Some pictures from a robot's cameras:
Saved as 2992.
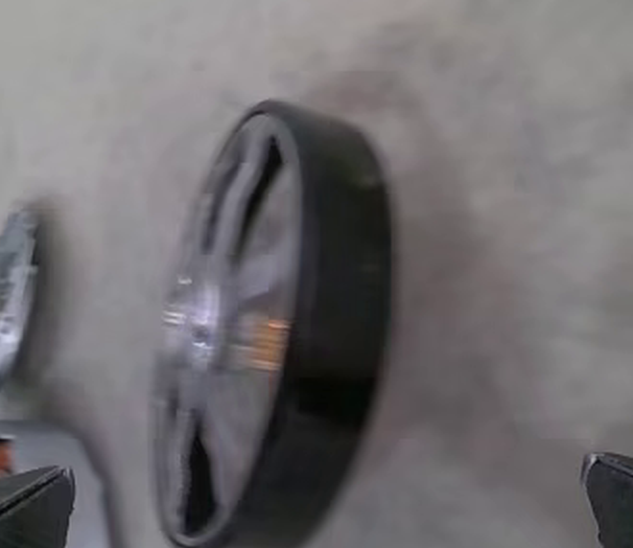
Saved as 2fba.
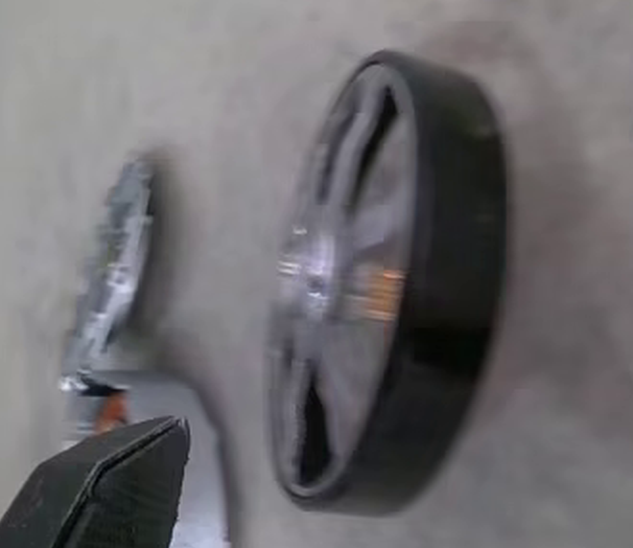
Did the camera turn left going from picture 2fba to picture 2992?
no
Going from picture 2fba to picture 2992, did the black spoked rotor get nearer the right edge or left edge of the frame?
left edge
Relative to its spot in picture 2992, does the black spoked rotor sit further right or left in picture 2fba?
right
